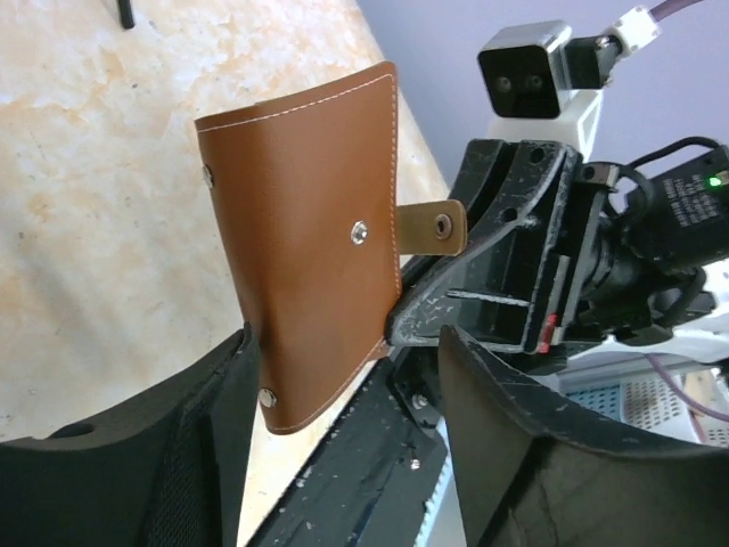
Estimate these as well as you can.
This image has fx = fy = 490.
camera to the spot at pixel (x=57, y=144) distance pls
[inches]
9.9 inches
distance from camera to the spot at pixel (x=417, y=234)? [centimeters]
19.5 centimeters
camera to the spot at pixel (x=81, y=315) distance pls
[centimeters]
23.5 centimeters
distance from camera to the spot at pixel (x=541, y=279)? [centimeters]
23.9 centimeters
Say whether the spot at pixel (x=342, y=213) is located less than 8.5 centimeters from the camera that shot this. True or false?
false
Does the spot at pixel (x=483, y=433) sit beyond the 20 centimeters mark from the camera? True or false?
false
